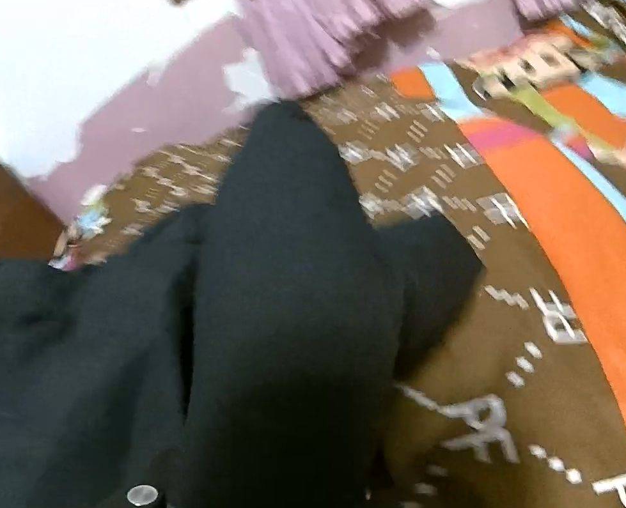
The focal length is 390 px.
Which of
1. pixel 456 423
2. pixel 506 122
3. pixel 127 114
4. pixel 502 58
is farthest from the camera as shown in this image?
pixel 127 114

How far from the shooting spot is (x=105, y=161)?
1.19m

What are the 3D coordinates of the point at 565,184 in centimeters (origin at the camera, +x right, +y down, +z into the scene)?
(18.8, -5.8, 24.5)

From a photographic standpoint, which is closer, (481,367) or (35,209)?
(481,367)

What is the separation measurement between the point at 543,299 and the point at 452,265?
0.172ft

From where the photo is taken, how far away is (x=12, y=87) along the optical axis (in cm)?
100.6

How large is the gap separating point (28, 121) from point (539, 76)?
1509 millimetres

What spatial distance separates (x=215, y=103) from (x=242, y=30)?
0.780 ft

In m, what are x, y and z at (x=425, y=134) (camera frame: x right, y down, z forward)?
(0.117, -0.124, 0.379)

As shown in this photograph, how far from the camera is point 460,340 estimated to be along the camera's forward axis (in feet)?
0.58

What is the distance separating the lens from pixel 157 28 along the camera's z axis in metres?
0.95

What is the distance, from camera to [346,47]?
87.8 cm

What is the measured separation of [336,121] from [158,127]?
0.83 metres

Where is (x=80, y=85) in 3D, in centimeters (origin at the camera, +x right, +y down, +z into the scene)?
(-71.2, -58.5, 103.3)

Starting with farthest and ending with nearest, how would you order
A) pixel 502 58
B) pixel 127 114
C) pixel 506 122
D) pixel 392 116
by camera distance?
pixel 127 114
pixel 502 58
pixel 392 116
pixel 506 122

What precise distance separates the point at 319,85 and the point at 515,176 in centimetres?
80.6

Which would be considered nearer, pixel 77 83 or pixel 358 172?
pixel 358 172

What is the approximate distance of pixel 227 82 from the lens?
1047 mm

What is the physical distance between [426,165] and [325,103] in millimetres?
597

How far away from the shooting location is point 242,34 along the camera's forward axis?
3.183 ft

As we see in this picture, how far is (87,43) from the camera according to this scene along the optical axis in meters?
0.96

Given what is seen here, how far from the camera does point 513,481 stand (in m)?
0.11

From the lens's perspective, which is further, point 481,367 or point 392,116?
point 392,116
